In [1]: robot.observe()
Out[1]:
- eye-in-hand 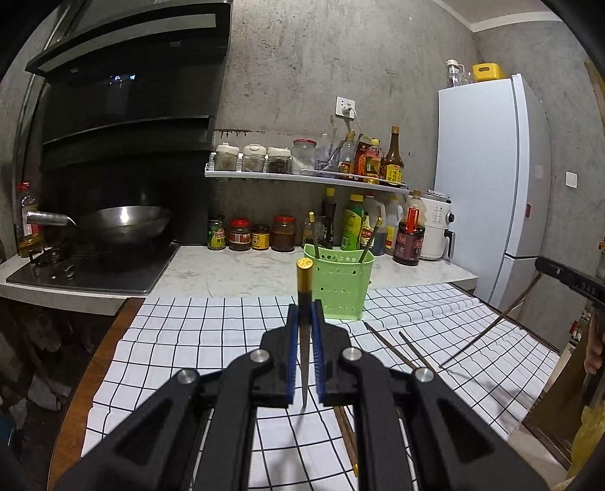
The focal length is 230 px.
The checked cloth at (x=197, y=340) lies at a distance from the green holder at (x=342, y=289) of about 11.3 inches.
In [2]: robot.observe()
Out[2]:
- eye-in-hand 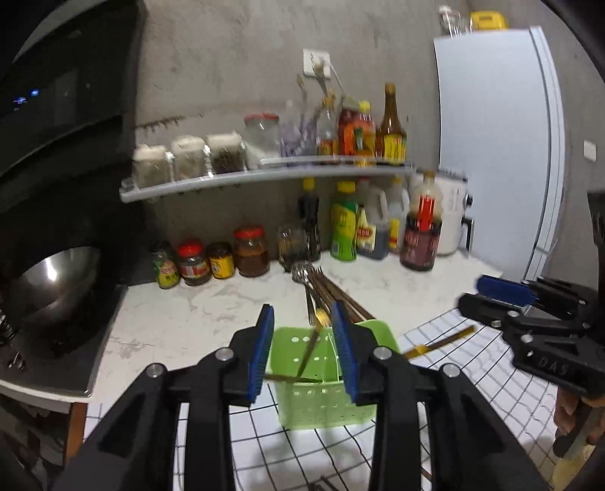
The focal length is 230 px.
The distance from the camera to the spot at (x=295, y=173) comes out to 20.0 inches.
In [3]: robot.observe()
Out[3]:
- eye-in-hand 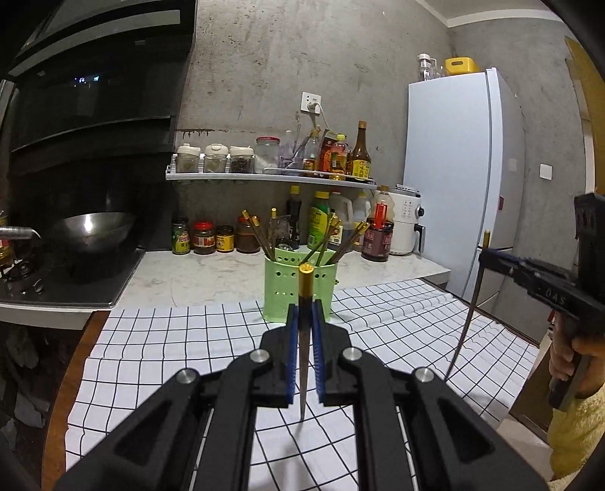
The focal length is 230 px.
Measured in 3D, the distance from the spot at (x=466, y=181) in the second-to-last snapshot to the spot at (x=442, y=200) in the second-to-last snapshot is 5.4 inches.
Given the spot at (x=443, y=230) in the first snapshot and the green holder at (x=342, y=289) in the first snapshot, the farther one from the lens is the spot at (x=443, y=230) in the first snapshot.
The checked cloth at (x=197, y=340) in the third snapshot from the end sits 13.5 inches from the camera.
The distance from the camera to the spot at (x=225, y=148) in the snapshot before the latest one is 18.4 inches.
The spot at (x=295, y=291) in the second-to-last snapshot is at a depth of 22.5 inches.
